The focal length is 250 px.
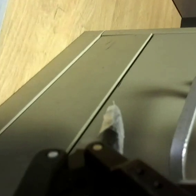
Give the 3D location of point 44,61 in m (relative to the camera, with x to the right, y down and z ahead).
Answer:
(-0.072, -0.050, 0.363)

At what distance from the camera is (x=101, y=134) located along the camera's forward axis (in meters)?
0.133

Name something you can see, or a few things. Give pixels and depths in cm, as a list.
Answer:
- handle (190, 123): 15.8 cm

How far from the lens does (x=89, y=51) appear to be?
14.26 inches

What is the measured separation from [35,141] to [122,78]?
114mm

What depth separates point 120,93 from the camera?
0.262 metres

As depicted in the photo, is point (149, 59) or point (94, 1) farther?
point (94, 1)

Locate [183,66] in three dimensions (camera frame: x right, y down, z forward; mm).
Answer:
(93, -34, 266)

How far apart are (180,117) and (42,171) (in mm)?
99

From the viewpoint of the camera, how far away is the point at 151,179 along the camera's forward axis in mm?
86

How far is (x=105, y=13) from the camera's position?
467mm

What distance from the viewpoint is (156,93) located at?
24.4 centimetres

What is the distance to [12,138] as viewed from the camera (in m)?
0.255

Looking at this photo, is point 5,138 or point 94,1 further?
point 94,1

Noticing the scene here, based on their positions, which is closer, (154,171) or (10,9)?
(154,171)

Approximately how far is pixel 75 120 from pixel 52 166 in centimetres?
14.3

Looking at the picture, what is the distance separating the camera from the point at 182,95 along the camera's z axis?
0.229 meters

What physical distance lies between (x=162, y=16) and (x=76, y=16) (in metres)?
0.365
